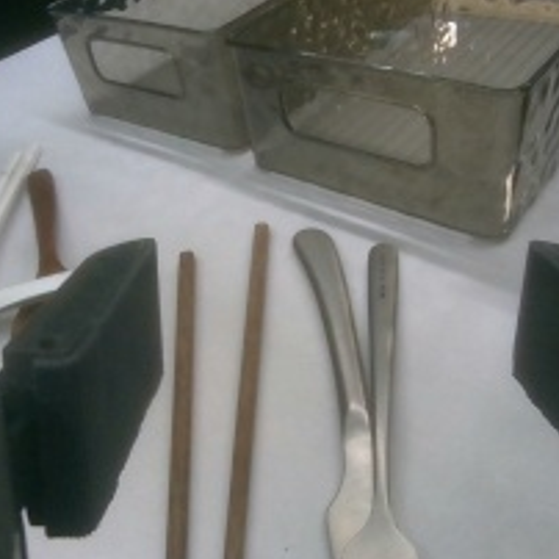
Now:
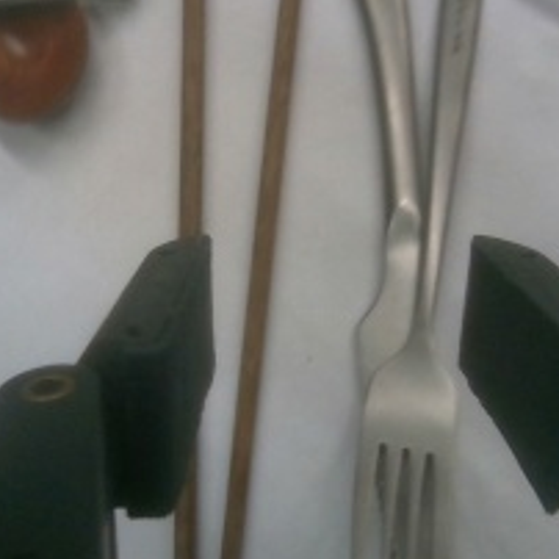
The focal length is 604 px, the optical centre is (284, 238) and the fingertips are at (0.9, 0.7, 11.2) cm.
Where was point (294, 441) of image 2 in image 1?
out of view
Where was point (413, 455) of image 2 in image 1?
out of view
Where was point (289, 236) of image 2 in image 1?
[262, 445]
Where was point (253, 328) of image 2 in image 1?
[233, 525]
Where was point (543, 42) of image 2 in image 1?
[448, 286]
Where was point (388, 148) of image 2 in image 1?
[338, 366]
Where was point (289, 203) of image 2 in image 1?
[261, 419]
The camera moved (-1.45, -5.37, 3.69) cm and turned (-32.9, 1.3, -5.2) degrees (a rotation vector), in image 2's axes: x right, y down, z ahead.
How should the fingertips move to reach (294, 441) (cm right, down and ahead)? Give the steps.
In image 1: out of view, so can't triangulate
Estimated depth ≈ 16.1 cm
Right of the camera = (x - centre x) × depth / focal length = (294 - 284) × 16.1 / 604 = 0.3 cm
Down from the camera = (y - centre y) × depth / focal length = (441 - 238) × 16.1 / 604 = 5.4 cm
Offset = (right, down, depth) - fingertips = (0.3, 5.4, 16.1) - (0.9, 0.7, 11.2) = (-0.6, 4.7, 4.9) cm
If I closed now, would that point be between the fingertips? no
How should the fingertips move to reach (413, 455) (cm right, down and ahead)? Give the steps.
In image 1: out of view, so can't triangulate
Estimated depth ≈ 15.2 cm
Right of the camera = (x - centre x) × depth / focal length = (413 - 284) × 15.2 / 604 = 3.2 cm
Down from the camera = (y - centre y) × depth / focal length = (455 - 238) × 15.2 / 604 = 5.5 cm
Offset = (right, down, depth) - fingertips = (3.2, 5.5, 15.2) - (0.9, 0.7, 11.2) = (2.3, 4.8, 4.0) cm
If I closed now, would that point be between the fingertips? no
